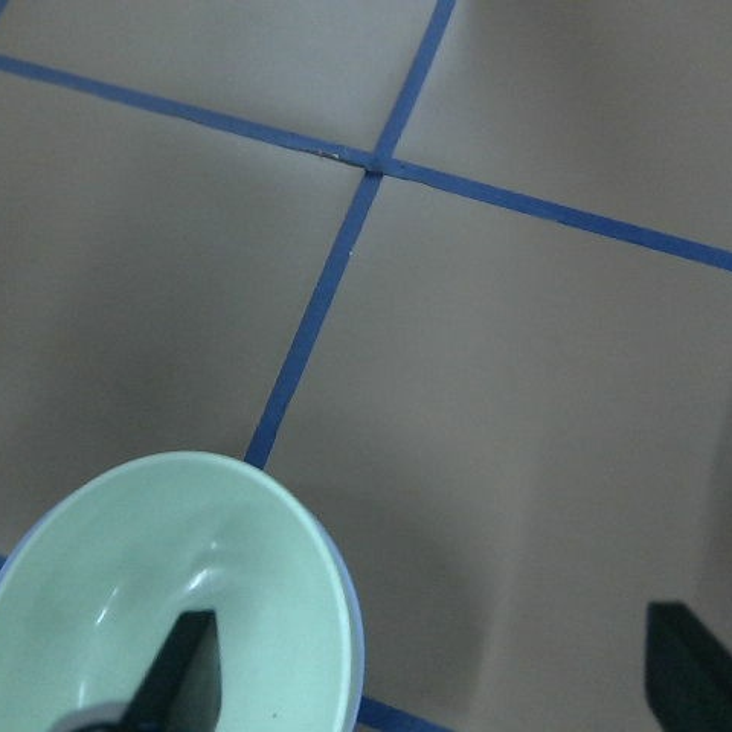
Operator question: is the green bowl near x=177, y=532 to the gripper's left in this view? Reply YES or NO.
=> YES
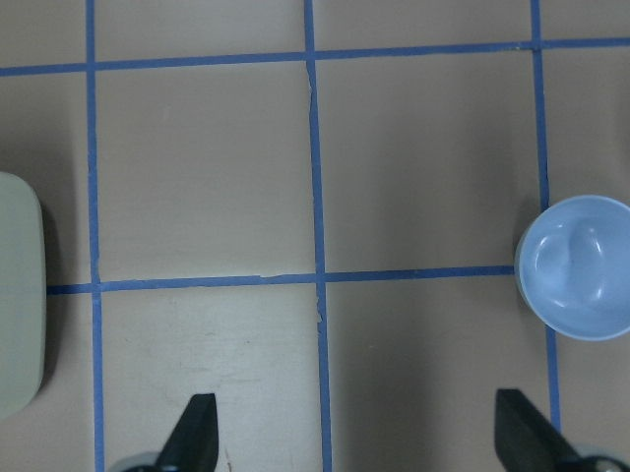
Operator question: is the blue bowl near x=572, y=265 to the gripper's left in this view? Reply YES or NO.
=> NO
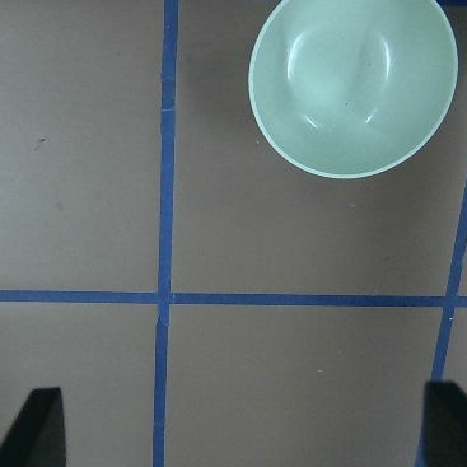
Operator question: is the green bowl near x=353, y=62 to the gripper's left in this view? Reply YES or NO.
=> NO
